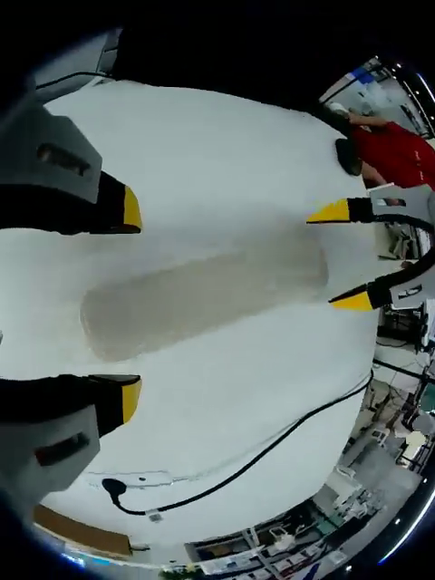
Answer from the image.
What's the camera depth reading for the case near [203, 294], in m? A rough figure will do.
0.17
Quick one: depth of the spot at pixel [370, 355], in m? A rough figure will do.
0.30
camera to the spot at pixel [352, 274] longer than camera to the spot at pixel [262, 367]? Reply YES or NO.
YES
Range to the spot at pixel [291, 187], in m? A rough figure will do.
0.19
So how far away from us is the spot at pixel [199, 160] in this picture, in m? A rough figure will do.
0.15
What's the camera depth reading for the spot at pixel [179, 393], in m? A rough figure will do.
0.17
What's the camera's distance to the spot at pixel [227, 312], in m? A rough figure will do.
0.18
